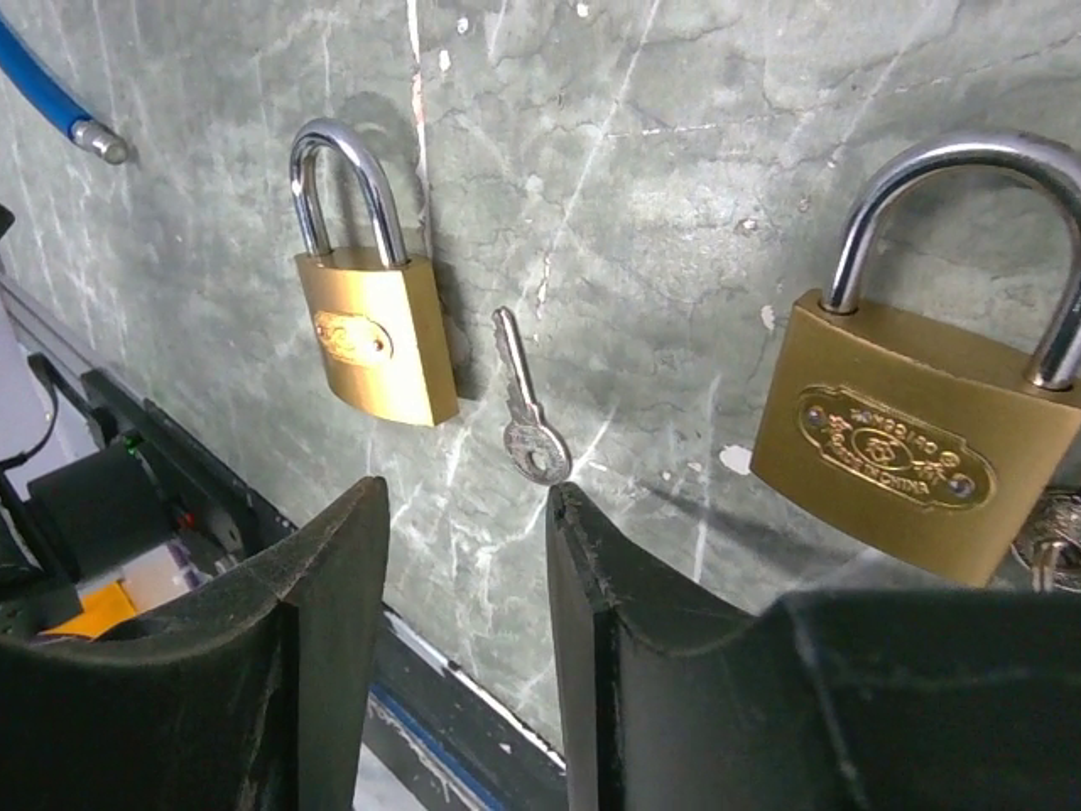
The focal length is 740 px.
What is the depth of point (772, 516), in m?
0.134
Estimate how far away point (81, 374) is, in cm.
46.0
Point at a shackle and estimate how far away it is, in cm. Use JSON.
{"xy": [1024, 156], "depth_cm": 8.0}
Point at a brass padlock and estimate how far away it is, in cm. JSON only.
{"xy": [919, 426], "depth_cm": 9.5}
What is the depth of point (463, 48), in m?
0.141
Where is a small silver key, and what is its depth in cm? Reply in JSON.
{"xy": [536, 446], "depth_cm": 17.5}
